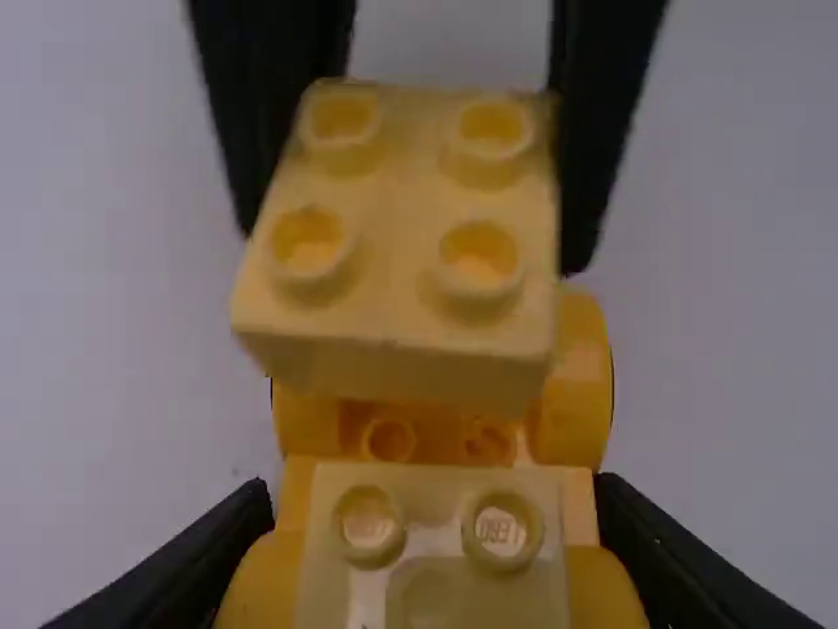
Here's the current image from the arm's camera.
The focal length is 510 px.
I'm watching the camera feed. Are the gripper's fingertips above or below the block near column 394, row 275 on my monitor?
below
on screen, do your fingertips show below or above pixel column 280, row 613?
above
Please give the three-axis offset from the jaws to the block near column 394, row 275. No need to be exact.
left by 0 centimetres, up by 5 centimetres, back by 2 centimetres
